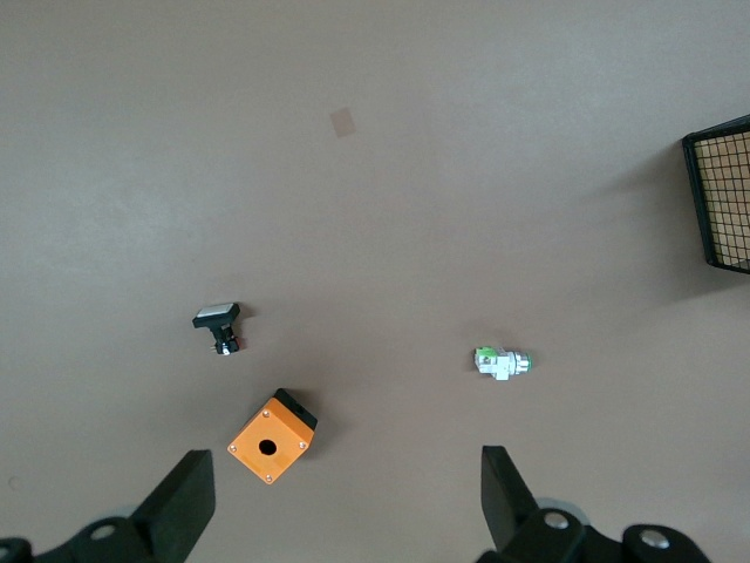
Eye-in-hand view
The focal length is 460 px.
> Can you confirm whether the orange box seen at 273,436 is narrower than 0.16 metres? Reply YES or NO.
YES.
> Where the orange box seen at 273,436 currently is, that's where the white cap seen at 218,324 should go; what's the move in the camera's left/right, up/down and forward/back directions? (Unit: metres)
0.069 to the right, 0.134 down, 0.009 back
